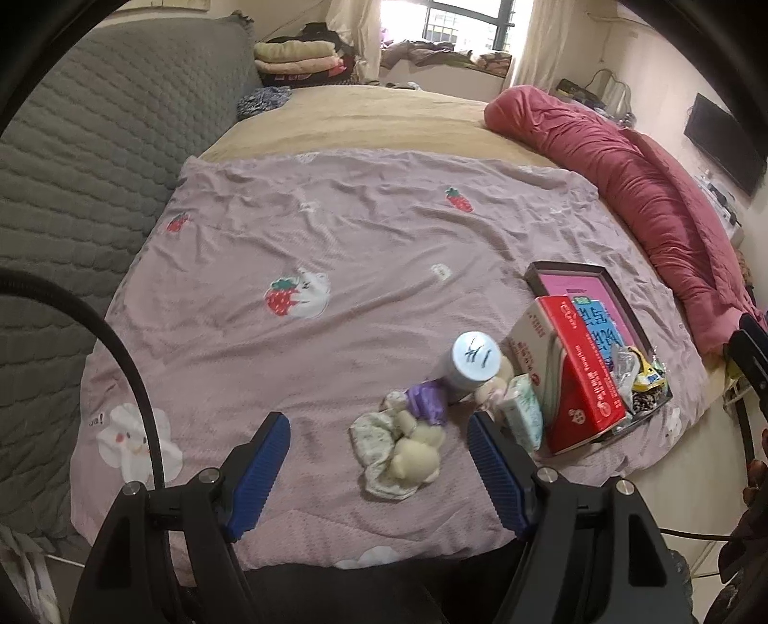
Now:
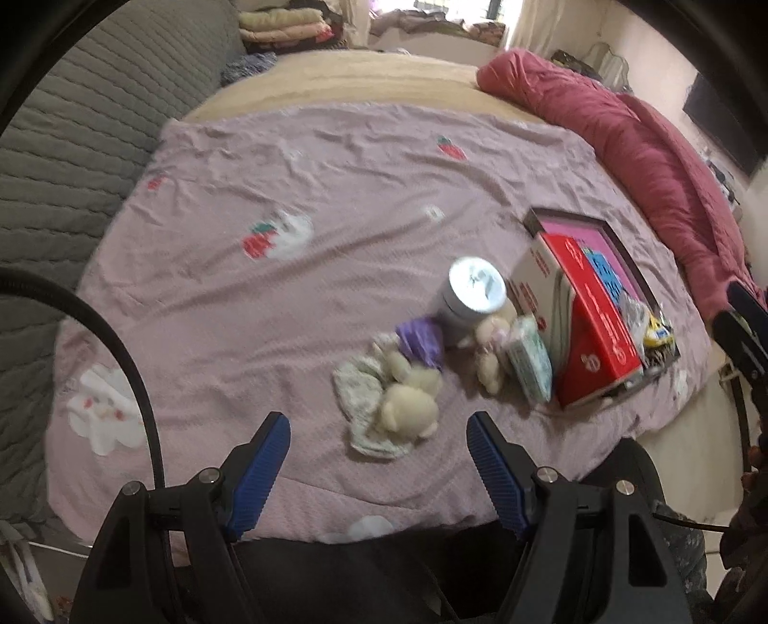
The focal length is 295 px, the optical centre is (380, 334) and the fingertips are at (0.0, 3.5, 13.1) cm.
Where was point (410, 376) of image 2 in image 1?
[416, 432]
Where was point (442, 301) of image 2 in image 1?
[446, 369]
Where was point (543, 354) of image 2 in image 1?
[535, 409]
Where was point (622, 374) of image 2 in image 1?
[606, 426]
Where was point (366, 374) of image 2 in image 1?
[379, 428]
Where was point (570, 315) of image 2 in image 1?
[561, 373]
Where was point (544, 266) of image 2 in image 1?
[539, 327]
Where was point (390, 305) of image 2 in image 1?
[400, 364]
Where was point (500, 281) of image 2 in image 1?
[496, 351]
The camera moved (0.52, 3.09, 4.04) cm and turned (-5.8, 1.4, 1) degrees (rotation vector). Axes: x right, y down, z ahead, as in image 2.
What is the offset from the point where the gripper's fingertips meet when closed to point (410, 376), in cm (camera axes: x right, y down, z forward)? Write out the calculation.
In image 1: (416, 432)
Lens distortion: too large to triangulate
Depth: about 23.2 cm
Right of the camera = (x - centre x) * depth / focal length = (410 - 380) * 23.2 / 295 = 2.4 cm
Down from the camera = (y - centre y) * depth / focal length = (376 - 334) * 23.2 / 295 = 3.3 cm
From the fingertips = (right, down, depth) - fingertips = (2.4, 3.3, 23.2) - (0.0, 3.5, 13.1) = (2.4, -0.2, 10.1) cm
Between the fingers? no
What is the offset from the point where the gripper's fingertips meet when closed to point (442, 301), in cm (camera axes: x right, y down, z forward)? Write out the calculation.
In image 1: (446, 369)
Lens distortion: small
Corrected for the turn = (446, 369) rotated by (5.8, -1.4, -1) degrees = (438, 338)
Disparity in y = 338 - 301 = 37 px
Pixels from centre = 338 - 334 = 4 px
Depth = (focal length * move down - pixels from centre * move ahead) / disparity = (295 * 3.09 - 4 * 4.04) / 37 = (911.55 - 16.16) / 37 = 895.39 / 37 = 24.2 cm
Right of the camera = (x - centre x) * depth / focal length = (442 - 380) * 24.2 / 295 = 5.1 cm
Down from the camera = (y - centre y) * depth / focal length = (301 - 334) * 24.2 / 295 = -2.7 cm
From the fingertips = (right, down, depth) - fingertips = (5.1, -2.7, 24.2) - (0.0, 3.5, 13.1) = (5.1, -6.2, 11.1) cm
Between the fingers? no
